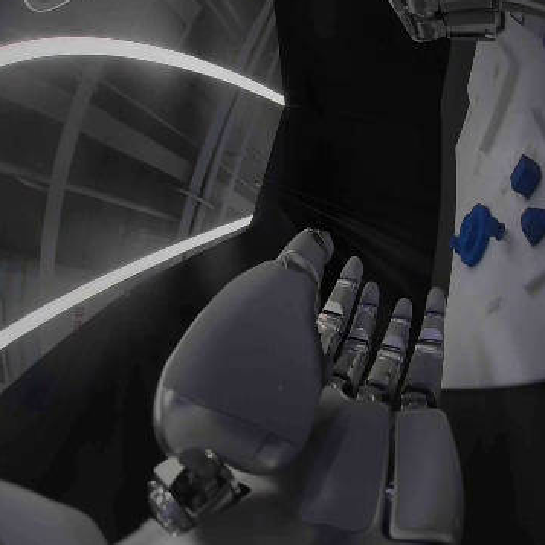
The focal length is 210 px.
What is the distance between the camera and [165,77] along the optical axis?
1.652 metres

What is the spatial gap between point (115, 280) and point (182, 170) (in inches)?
48.79

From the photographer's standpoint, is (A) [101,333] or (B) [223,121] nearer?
(A) [101,333]

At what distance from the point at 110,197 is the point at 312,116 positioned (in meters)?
1.863

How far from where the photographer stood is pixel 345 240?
42.50 inches

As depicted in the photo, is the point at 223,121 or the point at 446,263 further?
the point at 223,121

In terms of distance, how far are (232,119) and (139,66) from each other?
1117 mm

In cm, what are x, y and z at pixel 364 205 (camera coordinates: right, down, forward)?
(50.6, -29.5, 106.7)

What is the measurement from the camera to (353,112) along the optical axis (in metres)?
1.132

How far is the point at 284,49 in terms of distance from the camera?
3.357ft

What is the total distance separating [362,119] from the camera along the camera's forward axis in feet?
3.602

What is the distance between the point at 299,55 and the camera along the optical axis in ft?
3.327

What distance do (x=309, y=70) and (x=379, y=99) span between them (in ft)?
1.533

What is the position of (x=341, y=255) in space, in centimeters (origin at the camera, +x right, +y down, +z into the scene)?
(36.1, -6.9, 106.6)

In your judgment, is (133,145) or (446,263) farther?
(133,145)

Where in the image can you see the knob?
[478,232]

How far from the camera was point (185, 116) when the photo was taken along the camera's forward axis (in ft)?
6.519

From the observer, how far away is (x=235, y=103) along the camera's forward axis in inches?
79.59
